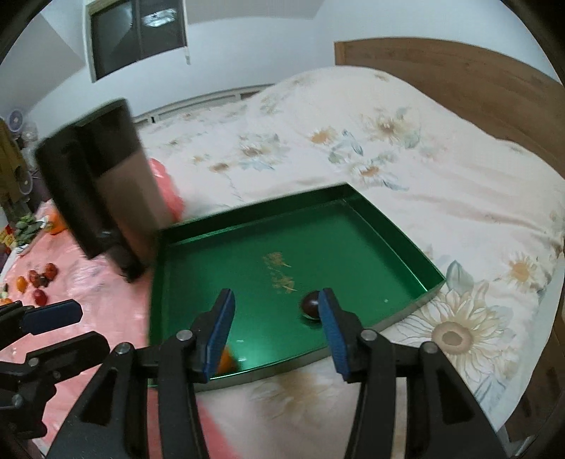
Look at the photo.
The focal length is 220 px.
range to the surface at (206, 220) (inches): 11.7
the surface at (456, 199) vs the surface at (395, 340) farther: surface at (456, 199)
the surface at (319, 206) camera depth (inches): 13.4
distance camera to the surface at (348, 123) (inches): 20.6
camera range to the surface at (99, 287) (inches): 9.6
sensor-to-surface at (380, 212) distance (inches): 10.6
